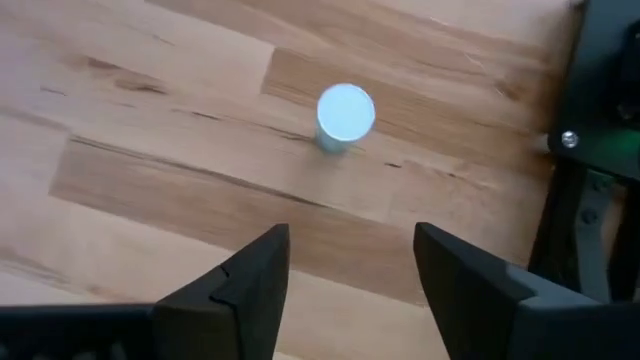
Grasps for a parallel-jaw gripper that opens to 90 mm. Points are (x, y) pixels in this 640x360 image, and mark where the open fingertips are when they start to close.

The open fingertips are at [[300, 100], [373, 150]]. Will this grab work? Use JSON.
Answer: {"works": true}

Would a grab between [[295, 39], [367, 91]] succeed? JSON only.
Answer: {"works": false, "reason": "slips"}

